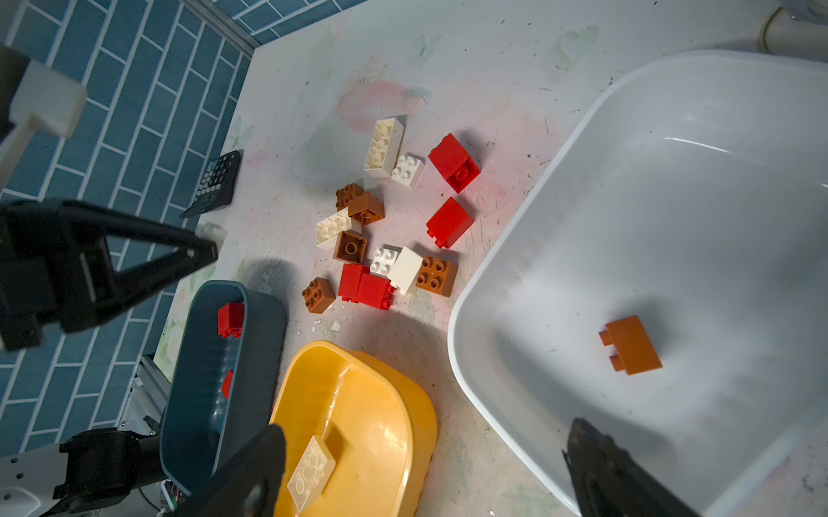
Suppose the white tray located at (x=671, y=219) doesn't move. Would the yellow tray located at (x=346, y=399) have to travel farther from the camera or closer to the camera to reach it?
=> closer
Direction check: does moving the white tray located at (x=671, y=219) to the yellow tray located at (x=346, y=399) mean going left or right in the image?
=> left
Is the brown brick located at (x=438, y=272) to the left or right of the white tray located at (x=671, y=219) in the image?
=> left
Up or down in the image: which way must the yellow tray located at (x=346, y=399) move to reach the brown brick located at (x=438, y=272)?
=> up
